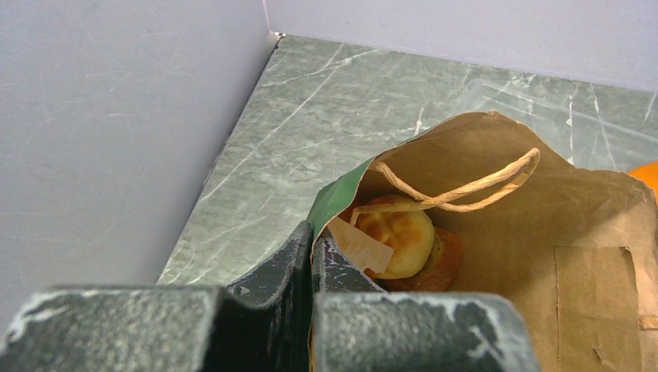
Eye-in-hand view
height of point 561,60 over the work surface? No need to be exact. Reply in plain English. Its height is 26 millimetres.
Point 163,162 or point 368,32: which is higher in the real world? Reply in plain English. Point 163,162 is higher.
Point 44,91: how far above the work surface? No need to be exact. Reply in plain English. Its height is 238 millimetres.
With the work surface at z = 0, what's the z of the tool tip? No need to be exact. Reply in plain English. I'd estimate 289 millimetres.
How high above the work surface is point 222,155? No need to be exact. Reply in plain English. Its height is 0 millimetres.
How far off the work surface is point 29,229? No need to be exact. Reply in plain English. It's 176 millimetres up.
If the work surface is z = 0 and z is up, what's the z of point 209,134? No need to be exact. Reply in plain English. Its height is 16 millimetres.
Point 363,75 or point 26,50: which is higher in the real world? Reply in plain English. Point 26,50 is higher.
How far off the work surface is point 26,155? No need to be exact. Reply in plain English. Its height is 217 millimetres.
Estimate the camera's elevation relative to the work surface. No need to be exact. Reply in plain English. It's 429 millimetres up.
